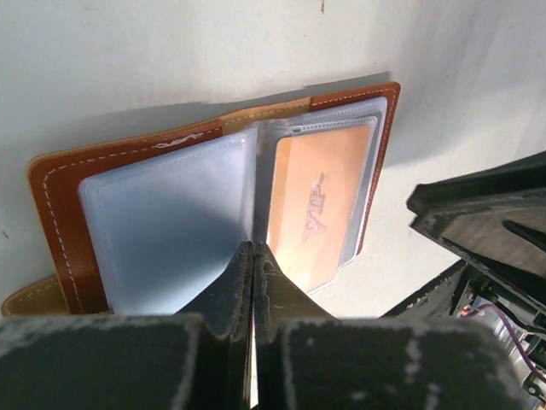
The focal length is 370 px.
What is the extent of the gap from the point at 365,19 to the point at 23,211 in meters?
0.142

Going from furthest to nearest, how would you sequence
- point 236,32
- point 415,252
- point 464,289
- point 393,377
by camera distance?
point 464,289 > point 415,252 > point 236,32 > point 393,377

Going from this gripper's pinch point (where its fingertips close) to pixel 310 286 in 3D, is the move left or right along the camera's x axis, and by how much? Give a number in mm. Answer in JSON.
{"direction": "right", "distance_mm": 28}

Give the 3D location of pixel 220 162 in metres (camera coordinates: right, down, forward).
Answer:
(-0.018, -0.014, 0.123)

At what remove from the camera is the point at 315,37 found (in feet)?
0.451

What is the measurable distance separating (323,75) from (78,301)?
12.2 cm

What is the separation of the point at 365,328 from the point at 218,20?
0.105 m

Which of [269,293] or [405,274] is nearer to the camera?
[269,293]

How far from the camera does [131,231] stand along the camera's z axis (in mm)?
109

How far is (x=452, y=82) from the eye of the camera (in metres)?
0.222

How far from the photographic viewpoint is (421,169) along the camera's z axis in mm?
245

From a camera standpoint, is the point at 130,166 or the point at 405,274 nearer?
the point at 130,166

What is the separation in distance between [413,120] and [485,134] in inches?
4.65

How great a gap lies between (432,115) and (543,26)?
0.136 meters

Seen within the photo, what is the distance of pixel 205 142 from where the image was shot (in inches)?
4.71

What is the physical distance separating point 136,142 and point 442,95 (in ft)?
0.615

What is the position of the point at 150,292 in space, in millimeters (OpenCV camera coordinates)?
(-42, 30, 124)

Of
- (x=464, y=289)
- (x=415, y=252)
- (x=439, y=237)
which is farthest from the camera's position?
(x=464, y=289)

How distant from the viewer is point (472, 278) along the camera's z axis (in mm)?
433

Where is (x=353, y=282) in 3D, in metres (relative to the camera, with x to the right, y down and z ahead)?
(0.055, 0.053, 0.255)

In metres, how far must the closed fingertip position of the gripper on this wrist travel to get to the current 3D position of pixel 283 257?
0.023

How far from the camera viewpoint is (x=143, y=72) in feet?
0.334

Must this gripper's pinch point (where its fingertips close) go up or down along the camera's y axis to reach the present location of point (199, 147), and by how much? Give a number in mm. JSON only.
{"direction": "up", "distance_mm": 37}

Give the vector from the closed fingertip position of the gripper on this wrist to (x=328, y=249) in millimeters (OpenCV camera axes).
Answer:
(37, 5, 44)

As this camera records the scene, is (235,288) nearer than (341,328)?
No

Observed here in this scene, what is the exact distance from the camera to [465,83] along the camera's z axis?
0.763ft

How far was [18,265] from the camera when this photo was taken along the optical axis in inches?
4.00
